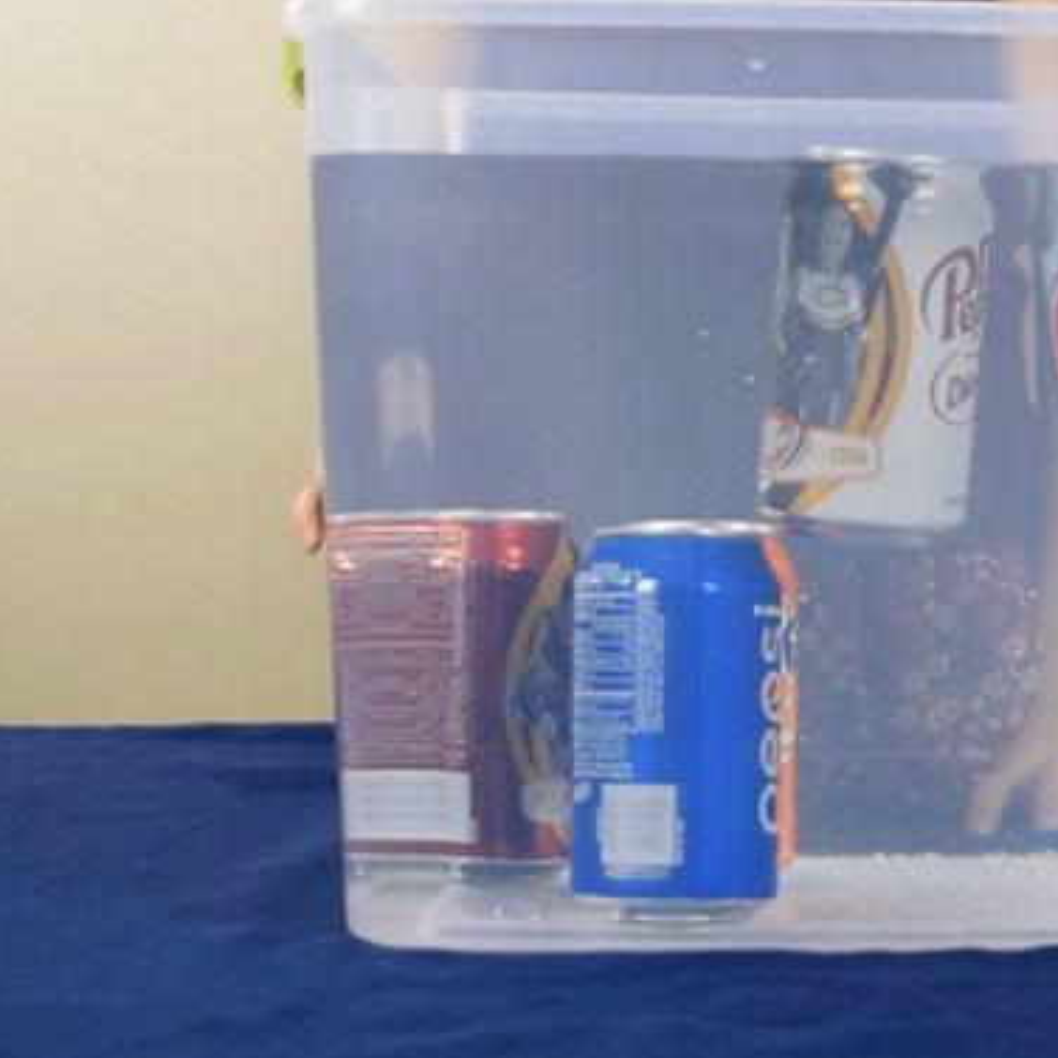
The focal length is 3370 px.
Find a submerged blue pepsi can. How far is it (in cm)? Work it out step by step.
Position in the image: (679, 716)
Endpoints: (673, 915), (687, 521)
Span in the image = √((687 - 673)² + (915 - 521)²) = 394 px
True span ≈ 12.3 cm
Distance from the camera = focal length · true span / span in the image = 3370 · 12.3 / 394 = 105.2 cm
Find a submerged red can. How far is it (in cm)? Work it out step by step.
Position in the image: (454, 685)
Endpoints: (445, 513), (462, 870)
Span in the image = √((462 - 445)² + (870 - 513)²) = 357 px
True span ≈ 11.5 cm
Distance from the camera = focal length · true span / span in the image = 3370 · 11.5 / 357 = 108.6 cm
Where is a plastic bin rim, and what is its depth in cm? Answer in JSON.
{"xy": [851, 18], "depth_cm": 106.9}
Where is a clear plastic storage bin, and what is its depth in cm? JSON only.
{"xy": [848, 451], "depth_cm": 109.0}
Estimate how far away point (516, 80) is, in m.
1.077
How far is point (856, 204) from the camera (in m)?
1.089
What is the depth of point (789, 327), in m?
1.104
